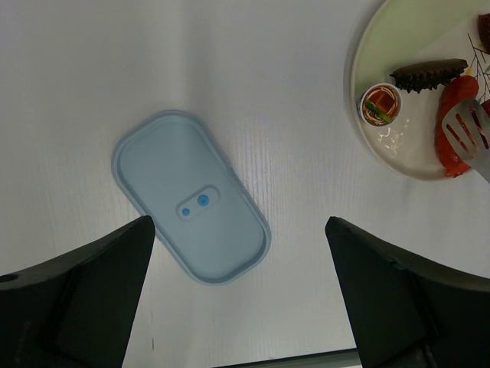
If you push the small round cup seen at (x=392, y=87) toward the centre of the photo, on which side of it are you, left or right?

Right.

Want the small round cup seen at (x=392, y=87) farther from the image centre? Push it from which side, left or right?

Left.

